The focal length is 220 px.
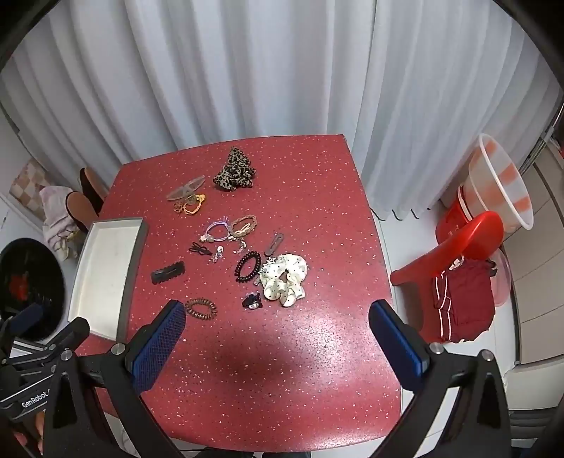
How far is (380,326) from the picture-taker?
91 mm

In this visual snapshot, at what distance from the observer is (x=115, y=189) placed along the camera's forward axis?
53.2cm

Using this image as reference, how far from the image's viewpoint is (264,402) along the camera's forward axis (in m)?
0.283

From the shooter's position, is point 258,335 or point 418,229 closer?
point 258,335

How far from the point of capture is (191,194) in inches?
18.25

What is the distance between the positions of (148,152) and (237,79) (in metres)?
0.412

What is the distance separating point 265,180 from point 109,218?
449mm

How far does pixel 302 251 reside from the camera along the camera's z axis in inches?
15.92

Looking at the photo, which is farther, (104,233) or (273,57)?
(104,233)

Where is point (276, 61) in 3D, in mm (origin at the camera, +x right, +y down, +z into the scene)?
(1, -451, 412)

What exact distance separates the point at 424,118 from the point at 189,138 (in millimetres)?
788

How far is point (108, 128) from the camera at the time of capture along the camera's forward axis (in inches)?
19.97

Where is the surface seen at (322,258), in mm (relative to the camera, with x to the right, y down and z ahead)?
(84, 33, 396)

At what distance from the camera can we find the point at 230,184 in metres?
0.477

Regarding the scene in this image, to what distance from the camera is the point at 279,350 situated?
0.324m

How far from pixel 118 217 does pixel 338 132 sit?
2.245 ft

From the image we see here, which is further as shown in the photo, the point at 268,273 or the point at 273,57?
the point at 273,57
